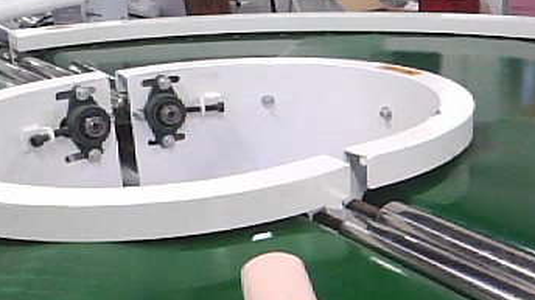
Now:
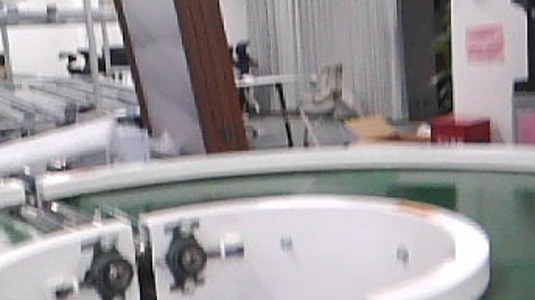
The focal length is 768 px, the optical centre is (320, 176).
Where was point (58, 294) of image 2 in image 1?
[33, 141]
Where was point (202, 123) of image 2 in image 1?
out of view
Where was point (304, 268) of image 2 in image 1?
[284, 126]
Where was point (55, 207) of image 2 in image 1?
[29, 60]
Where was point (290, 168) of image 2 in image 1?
[273, 28]
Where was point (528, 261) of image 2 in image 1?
[509, 121]
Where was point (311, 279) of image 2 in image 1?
[291, 137]
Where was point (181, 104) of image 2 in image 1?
out of view
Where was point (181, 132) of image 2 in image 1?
out of view
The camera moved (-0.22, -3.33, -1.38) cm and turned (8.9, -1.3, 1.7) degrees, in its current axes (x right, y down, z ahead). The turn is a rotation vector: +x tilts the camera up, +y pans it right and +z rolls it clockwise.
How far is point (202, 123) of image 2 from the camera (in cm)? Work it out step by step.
Match in image 1: out of view, so can't triangulate
Estimated depth ≈ 206.1 cm
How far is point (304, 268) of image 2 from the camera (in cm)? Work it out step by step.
Match in image 1: (284, 126)
Lens distortion: small
With the camera's turn undone = (284, 126) rotated by (-8.9, 1.3, -1.7) degrees = (302, 246)
Parallax in y = 246 − 268 = -22 px
Pixels from centre = 246 − 176 = 70 px
Depth = (focal length × move down − pixels from centre × move ahead) / parallax = (768 × (-3.33) − 70 × (-1.38)) / (-22) = (-2557.44 − (-96.6)) / (-22) = -2460.84 / (-22) = 111.9 cm
